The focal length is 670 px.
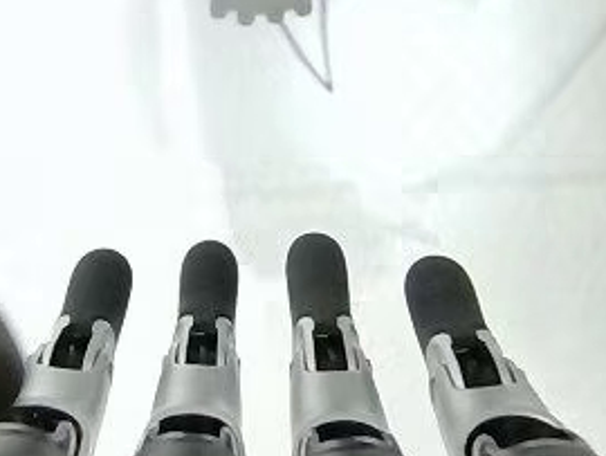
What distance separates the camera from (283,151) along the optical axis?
0.547m

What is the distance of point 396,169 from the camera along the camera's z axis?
0.546 meters

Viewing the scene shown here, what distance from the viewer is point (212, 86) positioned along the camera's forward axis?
1.763 ft

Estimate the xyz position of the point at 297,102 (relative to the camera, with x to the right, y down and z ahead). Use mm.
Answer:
(-6, -98, 537)

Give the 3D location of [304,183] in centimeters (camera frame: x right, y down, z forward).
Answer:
(0.0, -3.6, 55.4)

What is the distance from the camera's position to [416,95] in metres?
0.530

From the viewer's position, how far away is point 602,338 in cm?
56.8

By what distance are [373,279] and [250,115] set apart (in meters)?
0.169

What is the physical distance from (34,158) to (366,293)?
12.10 inches

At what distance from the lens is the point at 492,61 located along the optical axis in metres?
0.520

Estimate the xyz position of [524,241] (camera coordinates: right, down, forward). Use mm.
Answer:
(169, 12, 553)

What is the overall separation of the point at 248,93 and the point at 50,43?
0.168 meters

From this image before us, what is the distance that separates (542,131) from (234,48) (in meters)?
0.237

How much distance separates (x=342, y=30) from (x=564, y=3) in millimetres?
151

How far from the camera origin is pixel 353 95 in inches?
21.00

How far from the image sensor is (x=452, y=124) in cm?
53.4

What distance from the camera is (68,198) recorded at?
563mm
